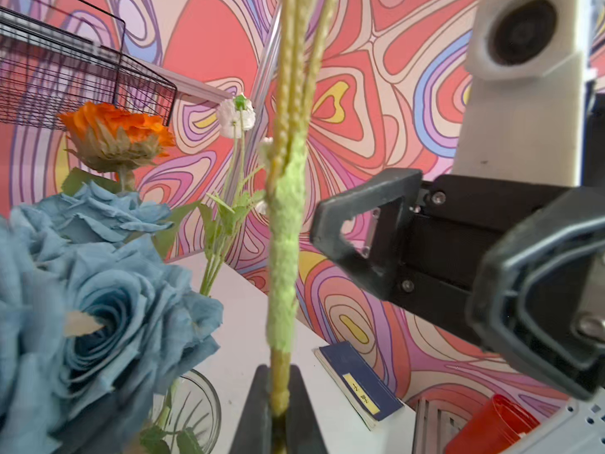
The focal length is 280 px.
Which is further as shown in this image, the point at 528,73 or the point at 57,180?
the point at 57,180

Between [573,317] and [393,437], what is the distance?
2.040ft

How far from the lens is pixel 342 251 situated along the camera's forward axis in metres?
0.118

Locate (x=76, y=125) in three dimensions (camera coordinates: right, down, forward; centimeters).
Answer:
(-18.7, -7.8, 21.3)

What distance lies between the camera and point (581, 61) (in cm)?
11.7

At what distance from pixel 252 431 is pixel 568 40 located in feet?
0.526

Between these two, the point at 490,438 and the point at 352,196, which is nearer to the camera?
the point at 352,196

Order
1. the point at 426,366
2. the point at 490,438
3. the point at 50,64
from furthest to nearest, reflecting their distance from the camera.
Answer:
1. the point at 426,366
2. the point at 490,438
3. the point at 50,64

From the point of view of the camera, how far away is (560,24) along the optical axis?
0.111m

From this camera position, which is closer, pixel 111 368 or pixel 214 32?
pixel 111 368

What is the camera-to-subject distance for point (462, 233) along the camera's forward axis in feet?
0.470

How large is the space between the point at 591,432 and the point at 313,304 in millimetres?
567

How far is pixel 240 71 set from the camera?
731 millimetres

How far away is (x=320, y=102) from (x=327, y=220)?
70.7 cm

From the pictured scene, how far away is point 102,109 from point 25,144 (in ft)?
1.187

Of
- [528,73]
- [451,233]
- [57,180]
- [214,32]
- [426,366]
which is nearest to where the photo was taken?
[528,73]

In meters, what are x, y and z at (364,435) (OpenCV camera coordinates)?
(0.119, 0.384, 0.568)

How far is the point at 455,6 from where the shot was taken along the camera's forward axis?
1.948 ft

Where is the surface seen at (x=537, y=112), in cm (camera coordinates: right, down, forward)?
(10.0, -4.6, 13.0)

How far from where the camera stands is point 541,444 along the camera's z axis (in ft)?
1.224

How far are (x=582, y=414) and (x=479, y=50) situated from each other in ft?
1.437

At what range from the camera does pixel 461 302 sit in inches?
5.42

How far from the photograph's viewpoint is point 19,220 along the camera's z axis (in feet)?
0.453
